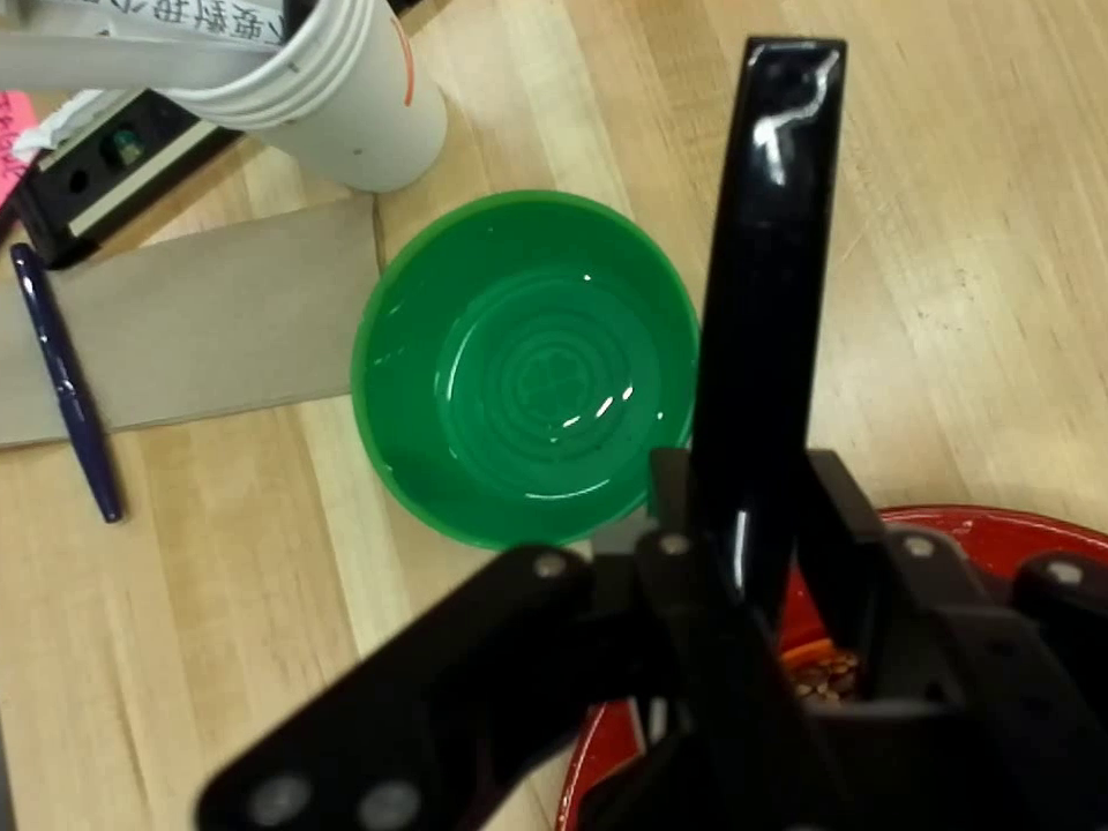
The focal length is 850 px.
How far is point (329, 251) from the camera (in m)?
0.356
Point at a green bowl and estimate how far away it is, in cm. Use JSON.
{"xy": [551, 369], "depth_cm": 31.9}
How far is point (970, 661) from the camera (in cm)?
9.3
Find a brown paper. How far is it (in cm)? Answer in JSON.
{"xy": [216, 311], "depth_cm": 36.6}
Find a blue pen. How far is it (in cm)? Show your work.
Location: (68, 380)
Edges: (23, 243), (116, 520)
Size in pixels = √((116 − 23)² + (520 − 243)²) = 292 px
Physical size ≈ 13.6 cm
Distance = focal length × physical size ÷ size in pixels = 850 × 13.6 ÷ 292 = 39.6 cm
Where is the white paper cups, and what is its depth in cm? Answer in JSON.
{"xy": [377, 126], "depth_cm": 30.3}
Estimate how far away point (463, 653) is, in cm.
9.9
